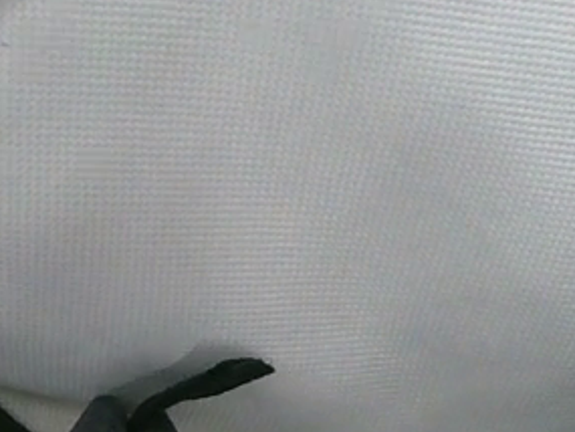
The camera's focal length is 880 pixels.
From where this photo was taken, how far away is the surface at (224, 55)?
~11.2cm
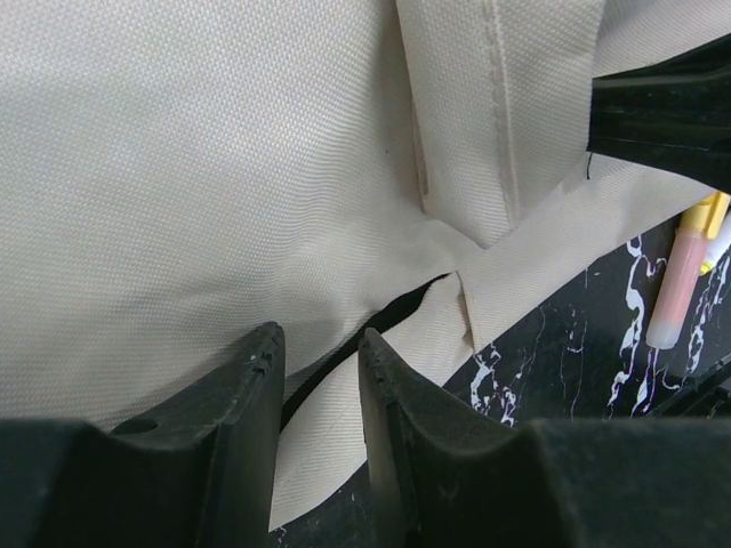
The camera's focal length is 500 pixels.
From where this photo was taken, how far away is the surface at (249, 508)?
~8.5cm
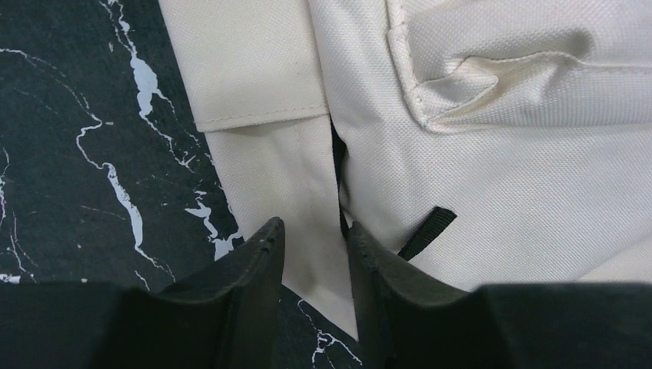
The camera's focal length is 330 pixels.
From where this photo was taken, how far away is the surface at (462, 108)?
~10.7cm
